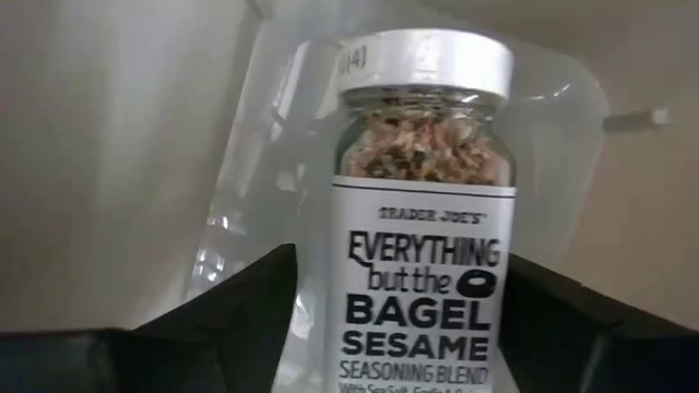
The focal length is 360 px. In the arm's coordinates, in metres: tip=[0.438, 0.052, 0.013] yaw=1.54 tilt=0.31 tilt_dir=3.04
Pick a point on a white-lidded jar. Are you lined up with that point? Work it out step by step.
White-lidded jar: pixel (423, 183)
Going straight down, the gripper lands at: (387, 258)
Gap right in the picture: about 0.004 m
Gap up in the picture: about 0.023 m
Picture right, in the arm's axes = (cos(yaw), sin(yaw)) = (cos(1.54), sin(1.54)) = (0.031, 1.000)
Picture up, in the arm's axes = (-sin(yaw), cos(yaw)) = (-1.000, 0.031)
Move = gap right * picture right + gap up * picture up = 0.004 * (0.031, 1.000) + 0.023 * (-1.000, 0.031) = (-0.023, 0.005) m
New position = tip + move = (0.438, 0.052) + (-0.023, 0.005) = (0.415, 0.057) m
Distance to move = sqrt((-0.023)^2 + 0.005^2) = 0.024 m
Lined up (within 0.02 m)? 0.024 >= 0.02, so no
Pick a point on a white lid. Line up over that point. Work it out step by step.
White lid: pixel (416, 56)
Going straight down, the gripper lands at: (387, 258)
Gap right in the picture: about 0.001 m
Gap up in the picture: about 0.049 m
Picture right, in the arm's axes = (cos(yaw), sin(yaw)) = (cos(1.54), sin(1.54)) = (0.031, 1.000)
Picture up, in the arm's axes = (-sin(yaw), cos(yaw)) = (-1.000, 0.031)
Move = gap right * picture right + gap up * picture up = 0.001 * (0.031, 1.000) + 0.049 * (-1.000, 0.031) = (-0.049, 0.003) m
New position = tip + move = (0.438, 0.052) + (-0.049, 0.003) = (0.389, 0.055) m
Distance to move = sqrt((-0.049)^2 + 0.003^2) = 0.049 m
Lined up to begin with (within 0.02 m)? 0.049 >= 0.02, so no
